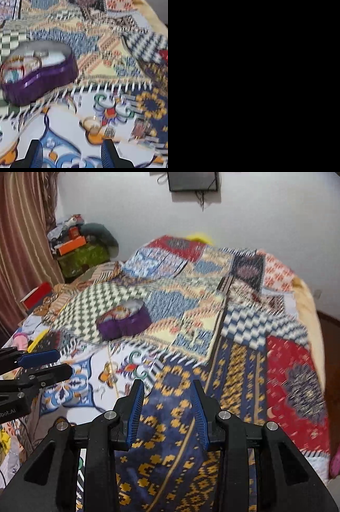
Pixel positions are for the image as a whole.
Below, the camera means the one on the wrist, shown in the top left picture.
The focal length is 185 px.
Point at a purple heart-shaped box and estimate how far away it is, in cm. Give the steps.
Pixel: (39, 76)
Endpoints: (0, 86), (71, 49)
Size in the image = sqrt((71 - 0)^2 + (86 - 49)^2) = 80 px
Physical size ≈ 9.7 cm
Depth = focal length * physical size / size in the image = 185 * 9.7 / 80 = 22.4 cm
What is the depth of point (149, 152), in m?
0.158
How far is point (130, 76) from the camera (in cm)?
24.9
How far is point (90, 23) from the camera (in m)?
0.366
